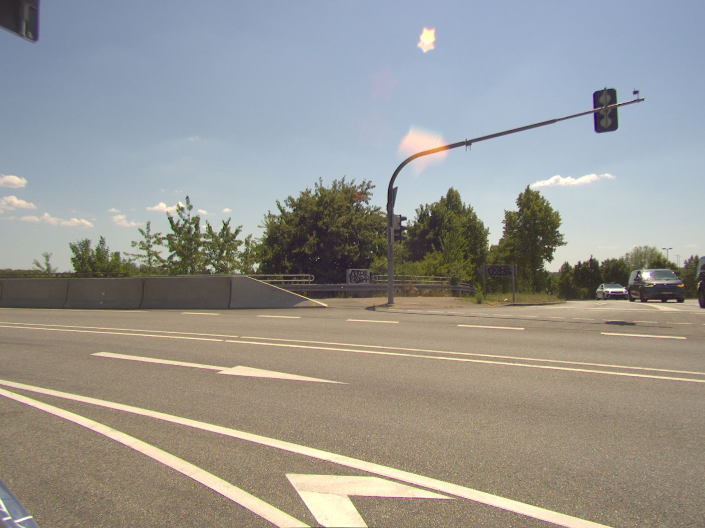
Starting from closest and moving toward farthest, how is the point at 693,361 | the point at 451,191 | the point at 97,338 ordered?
the point at 693,361 → the point at 97,338 → the point at 451,191

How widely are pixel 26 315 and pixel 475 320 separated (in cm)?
1486

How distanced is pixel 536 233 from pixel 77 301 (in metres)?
29.7

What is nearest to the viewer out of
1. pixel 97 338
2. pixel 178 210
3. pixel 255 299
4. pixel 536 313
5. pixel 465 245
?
pixel 97 338

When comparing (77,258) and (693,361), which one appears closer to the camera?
(693,361)

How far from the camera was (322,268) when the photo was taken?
21735 millimetres

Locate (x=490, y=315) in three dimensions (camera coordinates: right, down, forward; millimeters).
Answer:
(4068, 1486, 13154)

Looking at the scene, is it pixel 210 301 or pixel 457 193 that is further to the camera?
pixel 457 193

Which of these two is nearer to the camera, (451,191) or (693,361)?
(693,361)

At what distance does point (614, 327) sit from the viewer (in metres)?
10.4

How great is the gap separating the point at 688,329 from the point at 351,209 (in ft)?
58.0

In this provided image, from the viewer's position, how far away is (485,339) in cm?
855

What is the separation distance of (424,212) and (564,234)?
34.0 ft

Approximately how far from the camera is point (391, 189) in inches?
681

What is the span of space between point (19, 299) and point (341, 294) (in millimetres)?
13519

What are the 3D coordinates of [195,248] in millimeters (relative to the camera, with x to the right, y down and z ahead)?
(-7743, -761, 21430)

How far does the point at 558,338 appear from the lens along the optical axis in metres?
8.79

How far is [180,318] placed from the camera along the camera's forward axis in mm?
12975

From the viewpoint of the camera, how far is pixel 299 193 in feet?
86.1

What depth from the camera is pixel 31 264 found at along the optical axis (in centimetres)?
2424

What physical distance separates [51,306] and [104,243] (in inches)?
278

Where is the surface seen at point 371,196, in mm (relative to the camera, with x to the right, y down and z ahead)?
(1152, -4007, 26987)

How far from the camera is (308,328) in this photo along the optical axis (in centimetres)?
1037
